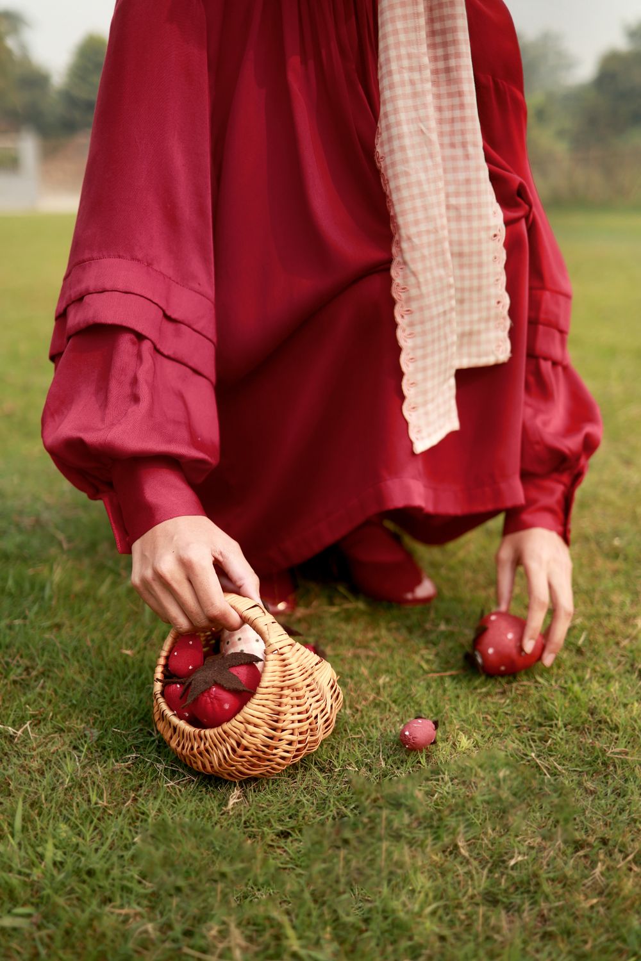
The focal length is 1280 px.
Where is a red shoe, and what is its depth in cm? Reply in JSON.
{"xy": [384, 566], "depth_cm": 138.0}
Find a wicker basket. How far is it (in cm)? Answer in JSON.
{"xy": [265, 714], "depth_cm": 100.4}
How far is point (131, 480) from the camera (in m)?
1.044
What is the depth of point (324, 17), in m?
1.154
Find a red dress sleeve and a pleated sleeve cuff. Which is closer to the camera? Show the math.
Red dress sleeve: at (550, 390), depth ≈ 127.6 cm
Pleated sleeve cuff: at (148, 497), depth ≈ 103.4 cm
Compare the depths: 103.4 < 127.6
Closer to the camera: pleated sleeve cuff
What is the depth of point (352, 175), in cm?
118.0
